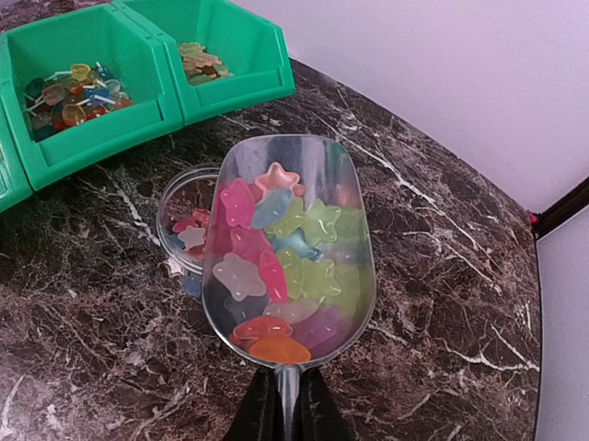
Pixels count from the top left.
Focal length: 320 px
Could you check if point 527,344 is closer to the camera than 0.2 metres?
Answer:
No.
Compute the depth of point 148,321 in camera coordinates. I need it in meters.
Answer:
0.207 metres.
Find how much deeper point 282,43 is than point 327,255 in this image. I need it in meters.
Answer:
0.158 metres.
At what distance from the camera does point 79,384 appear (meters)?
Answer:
0.165 metres.
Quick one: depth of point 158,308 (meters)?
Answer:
0.214 metres.
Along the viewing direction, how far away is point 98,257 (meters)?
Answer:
0.217 metres.
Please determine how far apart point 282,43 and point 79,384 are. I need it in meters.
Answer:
0.329 metres.
